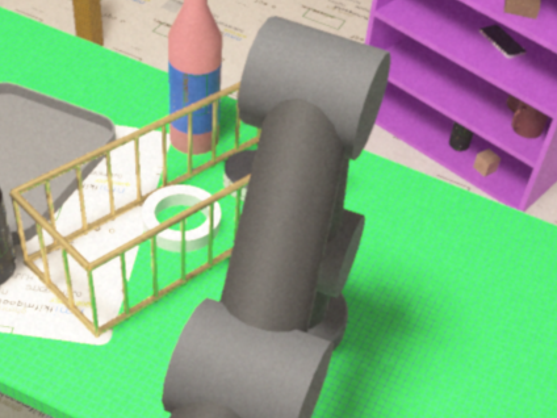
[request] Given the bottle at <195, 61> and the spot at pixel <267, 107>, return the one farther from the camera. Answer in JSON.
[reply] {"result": "bottle at <195, 61>"}
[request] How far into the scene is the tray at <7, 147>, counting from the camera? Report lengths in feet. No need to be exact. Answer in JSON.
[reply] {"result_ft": 4}
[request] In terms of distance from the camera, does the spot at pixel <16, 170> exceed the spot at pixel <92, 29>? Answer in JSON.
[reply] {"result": false}
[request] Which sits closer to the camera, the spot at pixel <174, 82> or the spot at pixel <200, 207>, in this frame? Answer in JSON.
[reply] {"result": "spot at pixel <200, 207>"}
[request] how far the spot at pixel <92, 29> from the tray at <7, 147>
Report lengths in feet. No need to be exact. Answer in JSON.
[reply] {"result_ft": 5}
